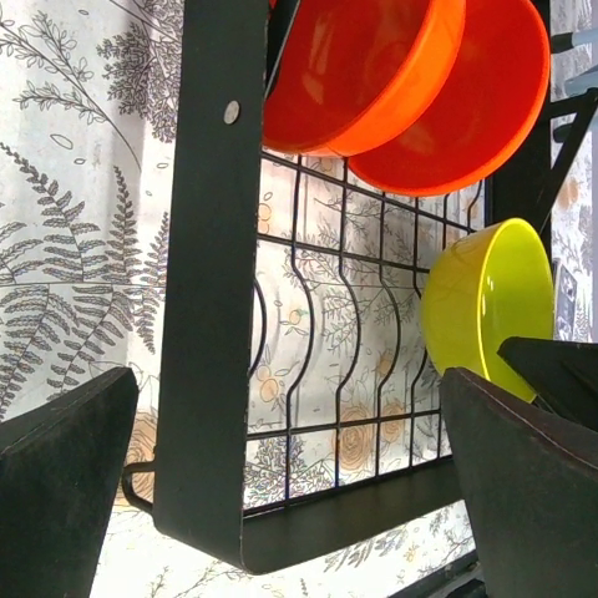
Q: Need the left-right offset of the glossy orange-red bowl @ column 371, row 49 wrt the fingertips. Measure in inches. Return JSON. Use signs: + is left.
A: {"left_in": -1.3}
